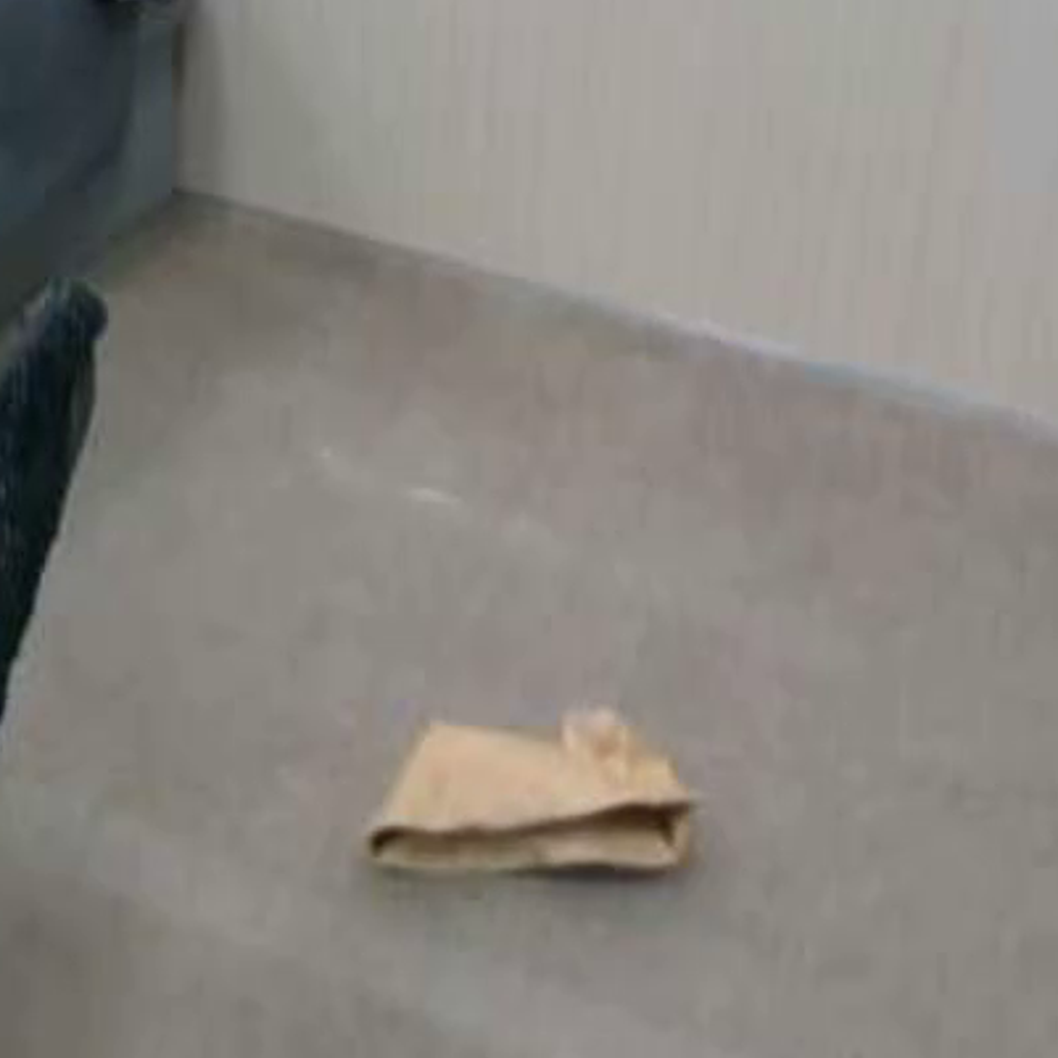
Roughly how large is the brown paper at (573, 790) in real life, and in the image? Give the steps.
Actual size ≈ 18.7 cm
Endpoints: (390, 793), (686, 789)
Apparent size = √((686 − 390)² + (793 − 789)²) = 296 px
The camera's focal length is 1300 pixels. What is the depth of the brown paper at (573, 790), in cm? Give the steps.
Depth = focal length × actual size ÷ apparent size = 1300 × 18.7 ÷ 296 = 82.1 cm
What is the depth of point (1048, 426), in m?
1.418
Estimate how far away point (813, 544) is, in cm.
117.8
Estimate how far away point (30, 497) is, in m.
0.106
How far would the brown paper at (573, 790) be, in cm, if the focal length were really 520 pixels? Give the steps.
Depth = focal length × actual size ÷ apparent size = 520 × 18.7 ÷ 296 = 32.9 cm
